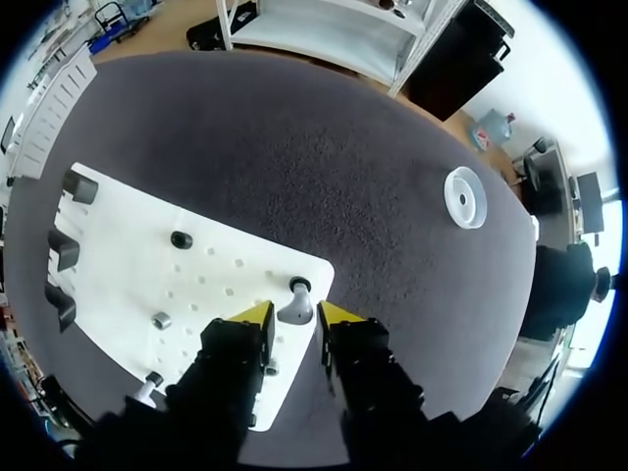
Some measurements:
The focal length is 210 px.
Give the range difference of the point at column 427, row 141 relative to the point at column 275, row 208. Answer: Approximately 25 millimetres.
